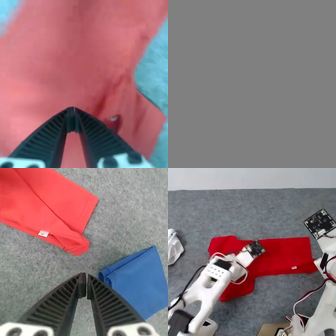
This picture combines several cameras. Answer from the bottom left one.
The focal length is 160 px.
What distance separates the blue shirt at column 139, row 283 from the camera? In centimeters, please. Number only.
35.5
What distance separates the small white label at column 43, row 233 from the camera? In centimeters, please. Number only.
28.8
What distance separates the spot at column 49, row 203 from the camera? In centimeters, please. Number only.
30.0
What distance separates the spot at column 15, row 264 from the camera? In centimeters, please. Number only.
28.0
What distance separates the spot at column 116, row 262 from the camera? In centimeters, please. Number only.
34.4
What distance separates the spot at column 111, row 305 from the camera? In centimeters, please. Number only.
9.2
